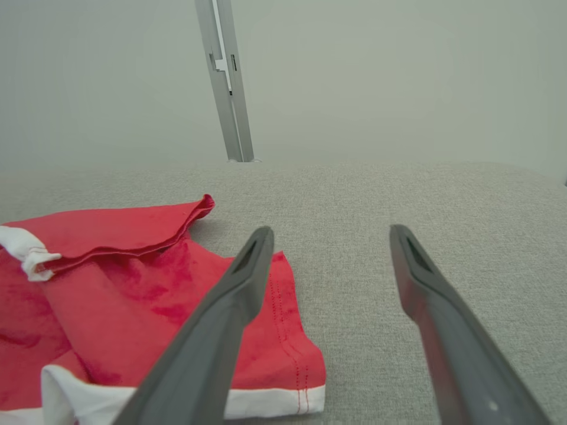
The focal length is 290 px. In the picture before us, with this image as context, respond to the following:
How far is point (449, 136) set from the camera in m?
0.734

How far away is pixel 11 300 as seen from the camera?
213 mm

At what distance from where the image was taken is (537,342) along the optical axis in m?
0.180

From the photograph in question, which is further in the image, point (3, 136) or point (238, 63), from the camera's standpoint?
point (3, 136)

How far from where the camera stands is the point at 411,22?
61.5 cm

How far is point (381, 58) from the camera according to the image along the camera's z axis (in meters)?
0.662

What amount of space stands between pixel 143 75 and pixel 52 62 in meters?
0.232

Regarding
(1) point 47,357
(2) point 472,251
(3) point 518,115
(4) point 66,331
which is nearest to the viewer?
(4) point 66,331

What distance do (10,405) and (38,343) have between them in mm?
37

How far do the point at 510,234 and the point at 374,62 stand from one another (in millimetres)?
550

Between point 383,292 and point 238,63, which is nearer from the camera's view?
point 383,292

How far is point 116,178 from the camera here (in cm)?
46.4

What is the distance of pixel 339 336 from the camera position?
203mm

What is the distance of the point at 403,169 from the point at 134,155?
30.20 inches

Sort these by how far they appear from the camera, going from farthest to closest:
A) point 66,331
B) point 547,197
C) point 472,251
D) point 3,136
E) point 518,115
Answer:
point 3,136 → point 518,115 → point 547,197 → point 472,251 → point 66,331

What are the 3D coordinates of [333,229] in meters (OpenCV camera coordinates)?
(0.052, 0.018, 0.298)

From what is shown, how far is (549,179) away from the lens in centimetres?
38.7

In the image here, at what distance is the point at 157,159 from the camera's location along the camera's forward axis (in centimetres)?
88.7

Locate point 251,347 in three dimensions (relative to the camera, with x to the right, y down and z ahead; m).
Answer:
(-0.020, 0.085, 0.187)

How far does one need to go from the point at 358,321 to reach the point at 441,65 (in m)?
0.695

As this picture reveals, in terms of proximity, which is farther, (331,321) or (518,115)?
(518,115)

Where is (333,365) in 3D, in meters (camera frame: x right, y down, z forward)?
(0.033, 0.100, 0.188)

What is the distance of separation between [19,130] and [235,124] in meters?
0.628
